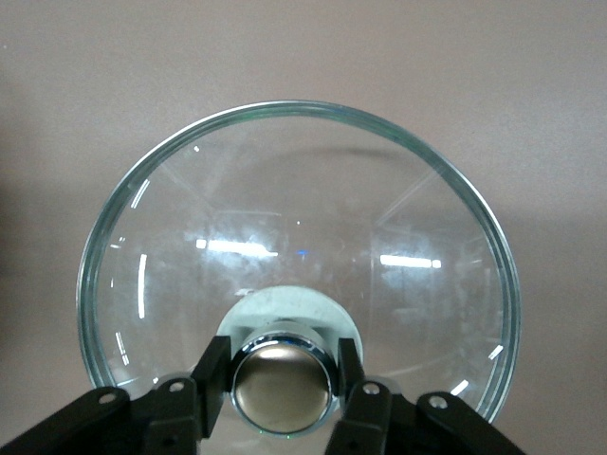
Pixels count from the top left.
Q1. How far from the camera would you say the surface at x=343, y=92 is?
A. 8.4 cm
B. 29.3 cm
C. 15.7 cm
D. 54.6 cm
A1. B

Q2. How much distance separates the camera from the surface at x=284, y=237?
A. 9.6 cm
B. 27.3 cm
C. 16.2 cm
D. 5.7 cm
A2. B

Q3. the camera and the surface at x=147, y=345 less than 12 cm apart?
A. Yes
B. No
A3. B

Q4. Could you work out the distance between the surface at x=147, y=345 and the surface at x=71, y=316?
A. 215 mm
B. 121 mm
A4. B

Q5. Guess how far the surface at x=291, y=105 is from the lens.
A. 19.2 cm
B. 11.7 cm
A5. A

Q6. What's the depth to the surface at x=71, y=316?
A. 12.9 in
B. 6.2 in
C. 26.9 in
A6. A

